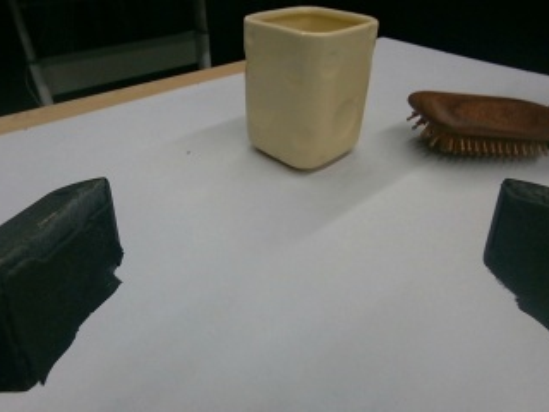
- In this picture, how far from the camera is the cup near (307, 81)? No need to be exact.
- About 0.26m.
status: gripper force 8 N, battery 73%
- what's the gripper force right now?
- the gripper force is 8 N.
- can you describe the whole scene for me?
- a squarish cream-coloured cup stands on a white surface, with a brown wooden hairbrush lying to its right, partly cut off by the edge of the photo. two dark gripper fingers show at the left and right edges. the background is dark, with a metal frame at the upper left.
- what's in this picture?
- a pale yellow cup and a wooden hairbrush on a white surface, with dark gripper fingers at both sides.
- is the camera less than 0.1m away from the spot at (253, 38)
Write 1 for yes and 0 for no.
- 0
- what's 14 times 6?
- 84
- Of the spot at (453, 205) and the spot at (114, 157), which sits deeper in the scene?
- The spot at (114, 157).
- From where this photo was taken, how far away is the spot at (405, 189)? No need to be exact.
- About 0.30m.
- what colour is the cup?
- pale yellow or cream
